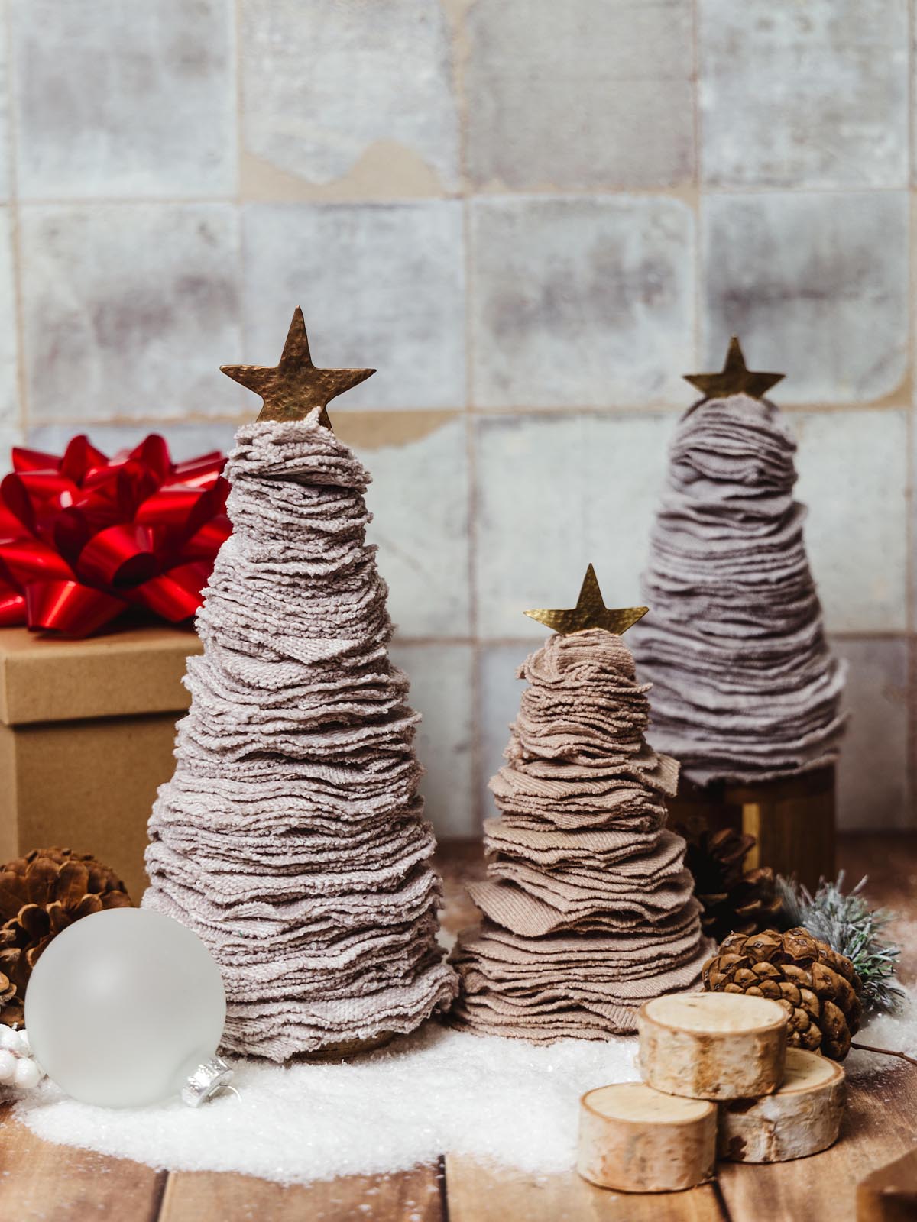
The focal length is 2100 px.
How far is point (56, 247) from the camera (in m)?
1.21
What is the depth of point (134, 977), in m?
0.81
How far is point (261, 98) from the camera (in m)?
1.20
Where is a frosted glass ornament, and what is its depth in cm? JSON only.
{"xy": [128, 1011], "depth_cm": 80.3}
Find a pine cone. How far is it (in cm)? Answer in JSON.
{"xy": [794, 984], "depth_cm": 84.3}
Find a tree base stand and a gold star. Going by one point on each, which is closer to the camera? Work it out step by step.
Tree base stand: at (770, 820), depth ~ 105.4 cm
Gold star: at (295, 380), depth ~ 86.9 cm
Compare the depths: 86.9 < 105.4
Closer to the camera: gold star
